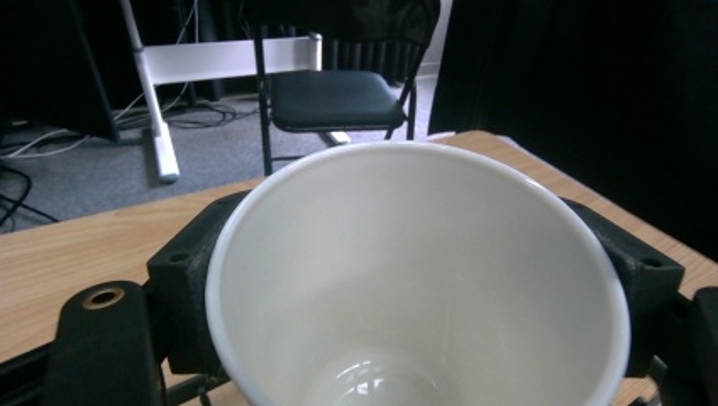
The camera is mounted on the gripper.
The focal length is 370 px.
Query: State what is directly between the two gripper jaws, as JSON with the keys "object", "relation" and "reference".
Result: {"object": "white cup", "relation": "between", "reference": "gripper jaws"}
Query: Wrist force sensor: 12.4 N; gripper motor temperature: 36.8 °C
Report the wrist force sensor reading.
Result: 12.4 N
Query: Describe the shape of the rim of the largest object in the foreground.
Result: The rim is round.
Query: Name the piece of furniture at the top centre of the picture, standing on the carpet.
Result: It is a black chair.
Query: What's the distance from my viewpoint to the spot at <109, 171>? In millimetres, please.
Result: 1502 millimeters
